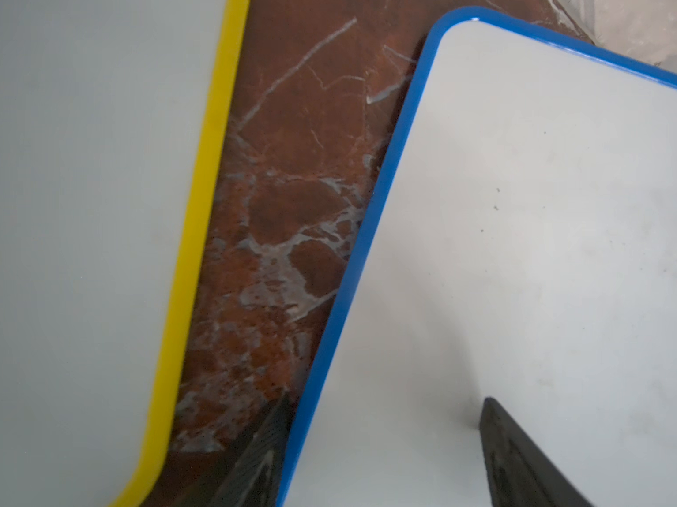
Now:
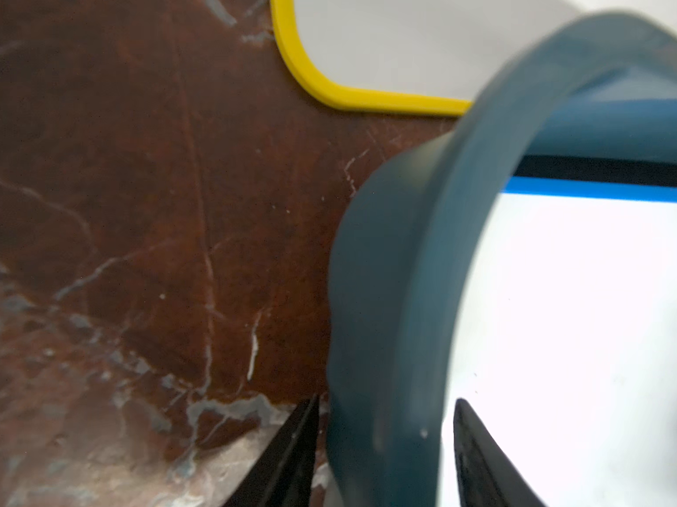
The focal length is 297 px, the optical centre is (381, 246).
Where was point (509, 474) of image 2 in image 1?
on the gripper
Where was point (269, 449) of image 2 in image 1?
on the gripper
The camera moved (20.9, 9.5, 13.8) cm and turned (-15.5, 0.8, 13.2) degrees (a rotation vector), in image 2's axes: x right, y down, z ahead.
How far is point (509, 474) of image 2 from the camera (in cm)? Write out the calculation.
Match in image 1: it moves with the camera, so can't triangulate
Depth ≈ 6.5 cm
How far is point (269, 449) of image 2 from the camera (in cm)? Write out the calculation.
Match in image 1: it moves with the camera, so can't triangulate
Depth ≈ 7.1 cm
